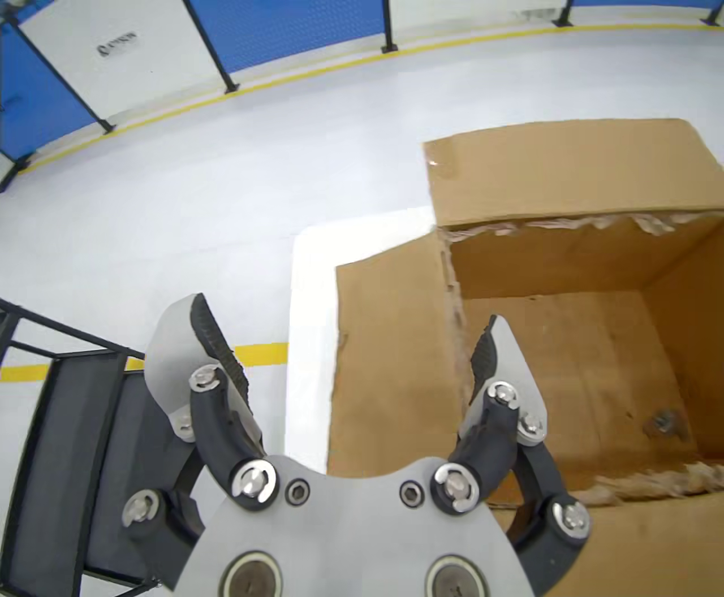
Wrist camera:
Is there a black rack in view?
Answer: yep
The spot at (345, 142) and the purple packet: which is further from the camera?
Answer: no purple packet in view
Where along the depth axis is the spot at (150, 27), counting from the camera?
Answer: 1.91 m
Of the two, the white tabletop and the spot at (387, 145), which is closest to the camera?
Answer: the white tabletop
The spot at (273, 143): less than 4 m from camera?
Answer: yep
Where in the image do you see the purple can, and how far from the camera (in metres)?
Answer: purple can not found
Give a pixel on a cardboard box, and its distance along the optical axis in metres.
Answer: (565, 169), 0.26 m
